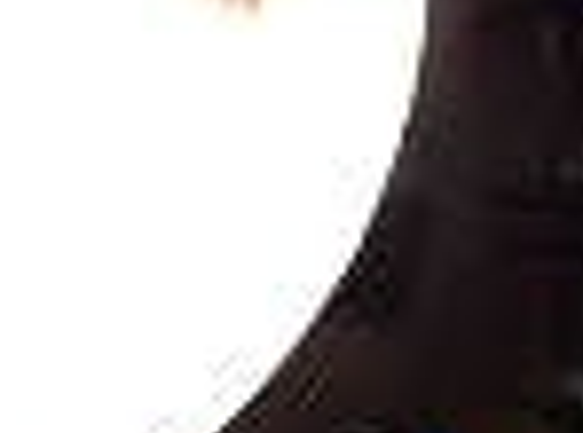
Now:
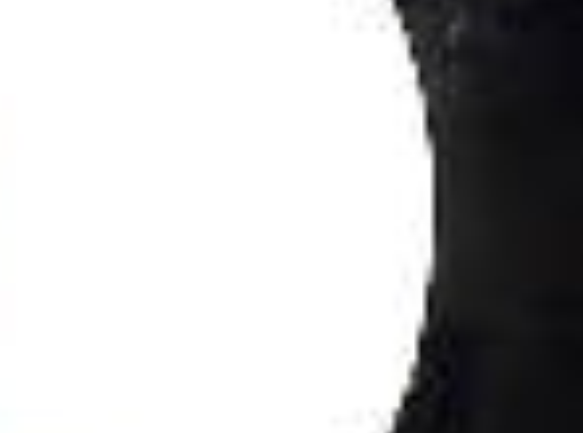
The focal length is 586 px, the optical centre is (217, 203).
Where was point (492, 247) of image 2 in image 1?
[454, 128]
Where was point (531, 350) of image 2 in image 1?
[476, 237]
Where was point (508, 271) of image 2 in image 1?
[466, 155]
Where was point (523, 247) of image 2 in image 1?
[485, 135]
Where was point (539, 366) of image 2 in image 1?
[481, 253]
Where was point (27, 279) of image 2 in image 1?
out of view
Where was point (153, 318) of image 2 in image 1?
[110, 95]
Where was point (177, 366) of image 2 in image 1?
[130, 151]
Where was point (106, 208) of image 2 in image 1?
out of view
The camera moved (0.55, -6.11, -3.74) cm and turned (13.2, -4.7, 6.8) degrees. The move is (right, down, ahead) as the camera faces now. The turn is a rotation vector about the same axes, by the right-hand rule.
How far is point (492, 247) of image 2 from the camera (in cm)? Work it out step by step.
Same point in image 1: (454, 128)
Lens distortion: too large to triangulate
Depth by eye ≈ 153.0 cm
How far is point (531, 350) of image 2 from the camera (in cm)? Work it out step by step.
Same point in image 1: (476, 237)
Lens distortion: too large to triangulate
Depth by eye ≈ 151.1 cm
